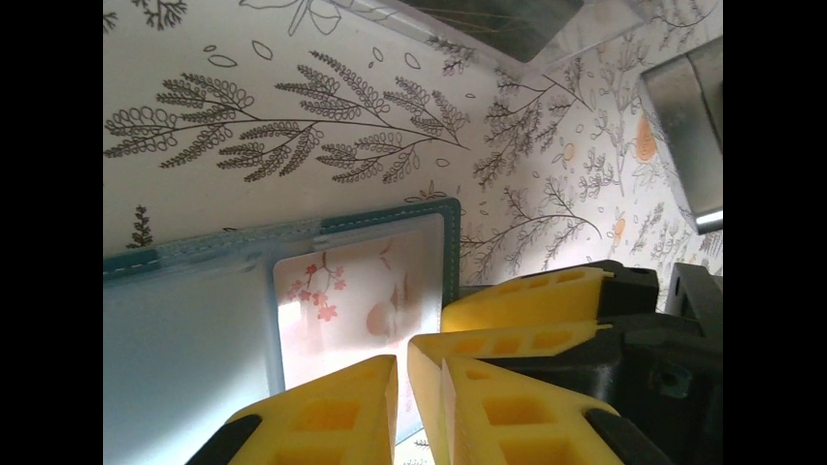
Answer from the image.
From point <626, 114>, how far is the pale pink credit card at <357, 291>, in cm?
about 19.3 cm
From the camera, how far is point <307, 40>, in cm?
about 10.1 cm
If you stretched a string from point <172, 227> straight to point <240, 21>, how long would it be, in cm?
about 5.3 cm
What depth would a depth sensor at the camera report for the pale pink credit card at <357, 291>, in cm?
about 13.3 cm
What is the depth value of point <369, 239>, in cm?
about 13.1 cm
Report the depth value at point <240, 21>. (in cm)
about 9.1 cm
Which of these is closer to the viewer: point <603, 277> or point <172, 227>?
point <172, 227>
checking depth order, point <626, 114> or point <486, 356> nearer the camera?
point <486, 356>
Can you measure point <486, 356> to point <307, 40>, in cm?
about 9.7 cm
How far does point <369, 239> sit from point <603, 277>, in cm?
about 8.1 cm
